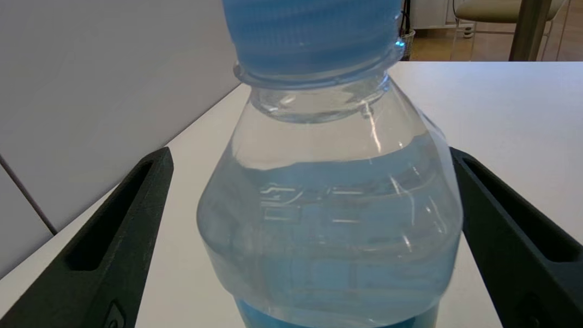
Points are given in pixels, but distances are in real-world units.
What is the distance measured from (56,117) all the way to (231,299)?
0.201m

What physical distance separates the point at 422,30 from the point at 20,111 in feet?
8.889

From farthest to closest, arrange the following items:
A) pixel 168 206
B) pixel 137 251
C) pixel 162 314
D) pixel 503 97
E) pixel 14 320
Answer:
pixel 503 97
pixel 168 206
pixel 162 314
pixel 137 251
pixel 14 320

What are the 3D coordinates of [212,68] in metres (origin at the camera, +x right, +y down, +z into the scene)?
(-0.099, -0.119, 0.441)

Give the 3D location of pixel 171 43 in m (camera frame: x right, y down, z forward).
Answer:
(-0.127, -0.127, 0.372)

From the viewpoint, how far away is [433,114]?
34.8 cm

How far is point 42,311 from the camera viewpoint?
6.1cm

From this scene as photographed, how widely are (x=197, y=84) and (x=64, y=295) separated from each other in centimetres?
38.0

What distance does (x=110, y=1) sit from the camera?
0.301 m

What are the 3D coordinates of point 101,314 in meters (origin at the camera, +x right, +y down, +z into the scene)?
(-0.037, 0.030, 0.067)

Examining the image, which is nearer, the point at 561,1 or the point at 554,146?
the point at 554,146

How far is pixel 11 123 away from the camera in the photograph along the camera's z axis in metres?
0.243

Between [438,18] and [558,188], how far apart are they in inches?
99.44

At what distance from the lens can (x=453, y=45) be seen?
231.6 cm

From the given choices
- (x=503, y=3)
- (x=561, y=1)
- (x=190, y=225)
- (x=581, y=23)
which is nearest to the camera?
(x=190, y=225)

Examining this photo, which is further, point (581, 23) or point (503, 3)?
point (581, 23)

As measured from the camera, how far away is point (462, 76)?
41.4cm

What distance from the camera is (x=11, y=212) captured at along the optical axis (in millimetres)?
249

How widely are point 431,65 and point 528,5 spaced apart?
886 millimetres

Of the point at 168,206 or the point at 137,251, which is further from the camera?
the point at 168,206

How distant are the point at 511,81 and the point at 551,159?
15.1cm

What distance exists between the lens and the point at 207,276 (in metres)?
0.222

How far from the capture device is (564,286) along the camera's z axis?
6.8 centimetres
